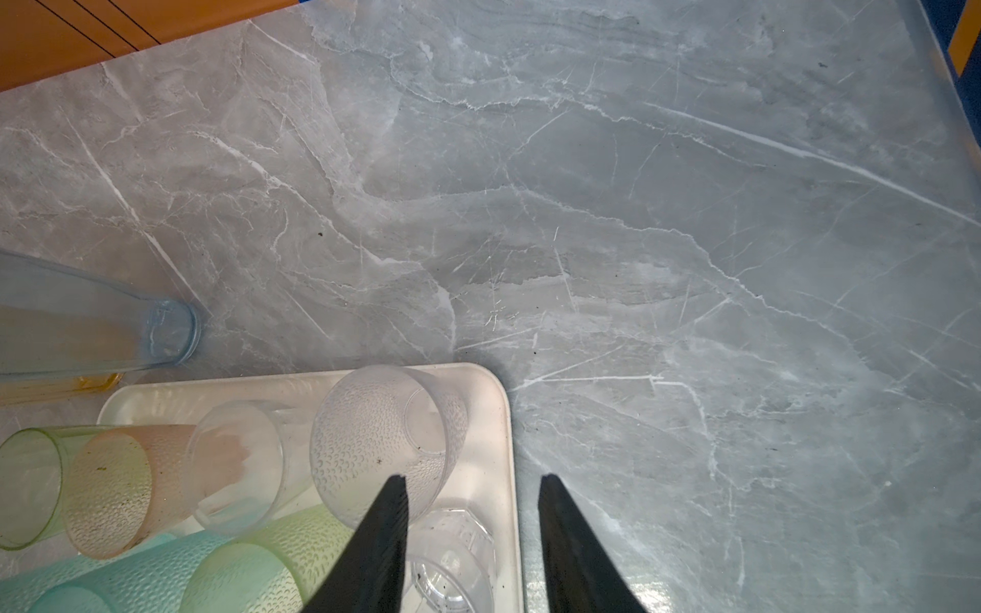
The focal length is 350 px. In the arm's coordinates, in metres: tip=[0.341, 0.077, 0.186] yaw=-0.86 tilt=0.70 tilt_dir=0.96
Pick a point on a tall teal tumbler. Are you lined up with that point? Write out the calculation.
Tall teal tumbler: at (79, 324)
Where the gripper would land if lowered straight down: (522, 415)
Gap right in the picture ≈ -0.289 m
Gap up in the picture ≈ 0.061 m
Picture right, in the arm's axes = (cos(yaw), sin(yaw)) = (cos(-0.86), sin(-0.86)) = (0.652, -0.758)
Picture up, in the arm's axes = (-sin(yaw), cos(yaw)) = (0.758, 0.652)
Move = gap right × picture right + gap up × picture up = -0.289 × (0.652, -0.758) + 0.061 × (0.758, 0.652) = (-0.142, 0.259) m
Goal = tip + move = (0.341, 0.077) + (-0.142, 0.259) = (0.199, 0.336) m
Distance to move = √((-0.142)² + 0.259²) = 0.295 m
Lined up (within 0.02 m)? 0.295 ≥ 0.02, so no
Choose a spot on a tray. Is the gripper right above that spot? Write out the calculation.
Tray: at (158, 403)
Where the gripper would land if lowered straight down: (522, 415)
Gap right in the picture ≈ -0.335 m
Gap up in the picture ≈ 0.006 m
Picture right, in the arm's axes = (cos(yaw), sin(yaw)) = (cos(-0.86), sin(-0.86)) = (0.652, -0.758)
Picture up, in the arm's axes = (-sin(yaw), cos(yaw)) = (0.758, 0.652)
Move = gap right × picture right + gap up × picture up = -0.335 × (0.652, -0.758) + 0.006 × (0.758, 0.652) = (-0.214, 0.258) m
Goal = tip + move = (0.341, 0.077) + (-0.214, 0.258) = (0.127, 0.335) m
Distance to move = √((-0.214)² + 0.258²) = 0.335 m
Lined up (within 0.02 m)? 0.335 ≥ 0.02, so no
